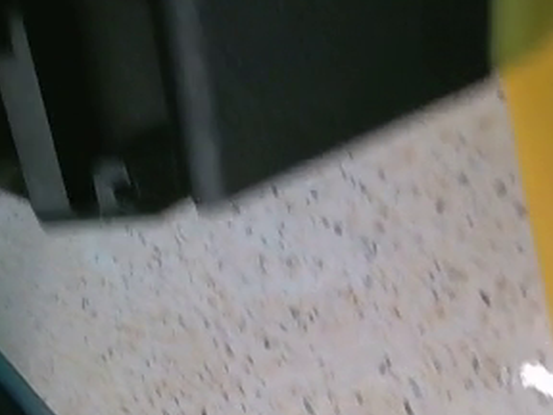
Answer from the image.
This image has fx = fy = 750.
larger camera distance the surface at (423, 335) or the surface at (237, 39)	surface at (423, 335)
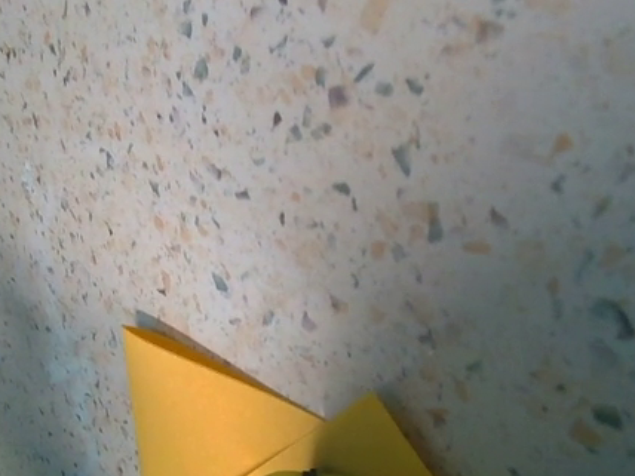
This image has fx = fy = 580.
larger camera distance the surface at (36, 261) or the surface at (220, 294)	surface at (36, 261)
